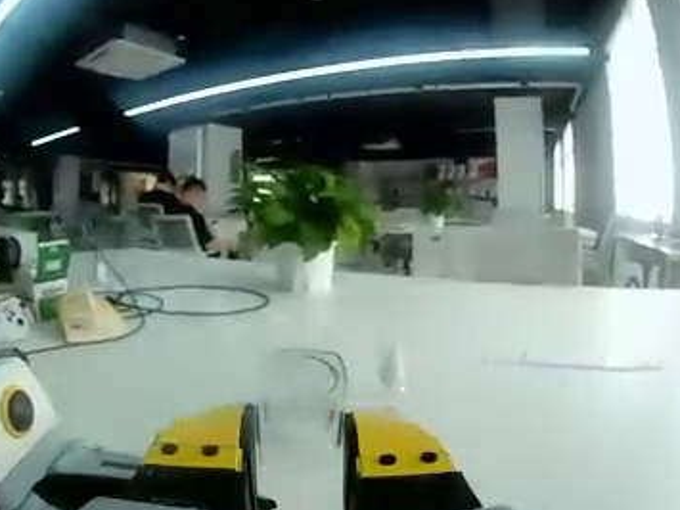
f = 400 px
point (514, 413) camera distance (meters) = 0.407
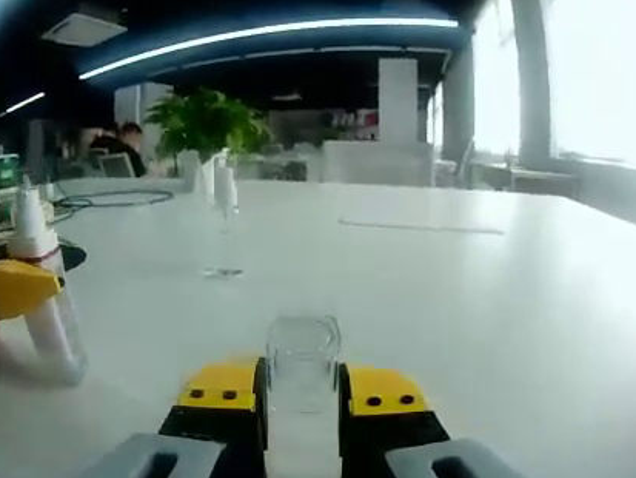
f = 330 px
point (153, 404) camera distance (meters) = 0.147
